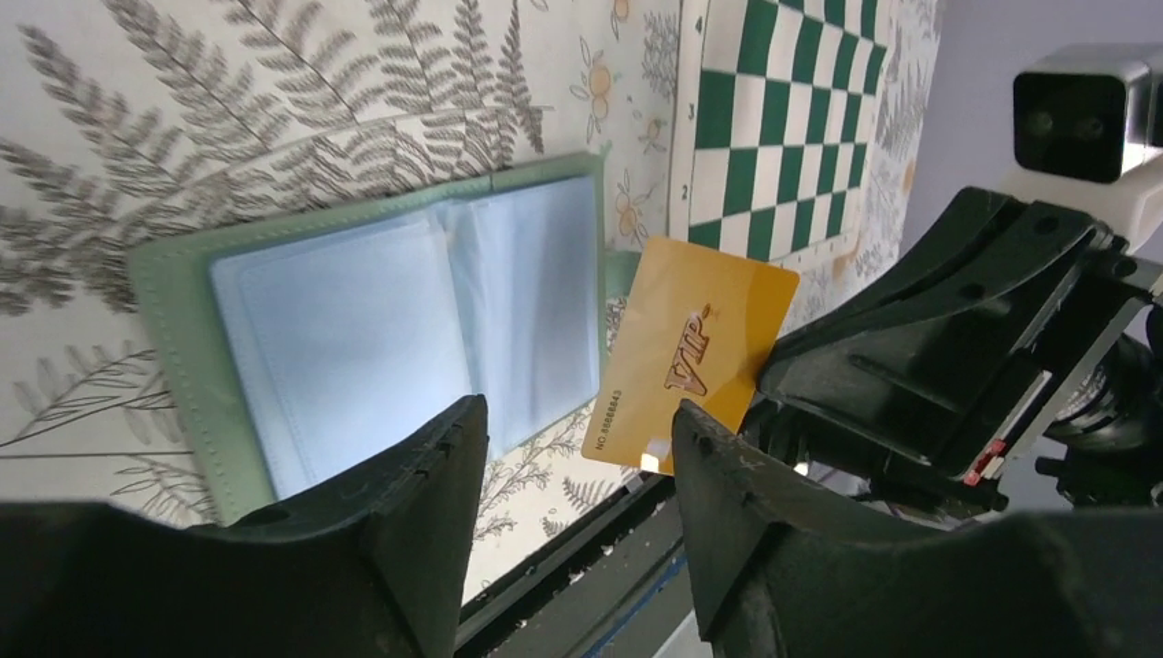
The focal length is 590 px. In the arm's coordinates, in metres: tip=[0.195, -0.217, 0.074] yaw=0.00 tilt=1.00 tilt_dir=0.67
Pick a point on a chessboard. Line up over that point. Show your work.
Chessboard: at (781, 61)
Spot straight below the gripper: (425, 354)
Error right in the picture ~ 0.254 m
Error up in the picture ~ 0.108 m
Picture right, in the arm's axes = (cos(yaw), sin(yaw)) = (cos(0.00), sin(0.00)) = (1.000, 0.000)
Picture up, in the arm's axes = (-sin(yaw), cos(yaw)) = (0.000, 1.000)
Move = error right * picture right + error up * picture up = 0.254 * (1.000, 0.000) + 0.108 * (0.000, 1.000) = (0.254, 0.108) m
Target = tip + move = (0.195, -0.217) + (0.254, 0.108) = (0.449, -0.109) m
Length of the move = sqrt(0.254**2 + 0.108**2) = 0.276 m
Lined up before moving (within 0.02 m)? 0.276 >= 0.02, so no
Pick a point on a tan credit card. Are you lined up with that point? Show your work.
Tan credit card: at (708, 302)
Spot straight below the gripper: (425, 354)
Error right in the picture ~ 0.071 m
Error up in the picture ~ 0.013 m
Picture right, in the arm's axes = (cos(yaw), sin(yaw)) = (cos(0.00), sin(0.00)) = (1.000, 0.000)
Picture up, in the arm's axes = (-sin(yaw), cos(yaw)) = (0.000, 1.000)
Move = error right * picture right + error up * picture up = 0.071 * (1.000, 0.000) + 0.013 * (0.000, 1.000) = (0.071, 0.013) m
Target = tip + move = (0.195, -0.217) + (0.071, 0.013) = (0.266, -0.204) m
Length of the move = sqrt(0.071**2 + 0.013**2) = 0.072 m
Lined up (within 0.02 m)? 0.072 >= 0.02, so no
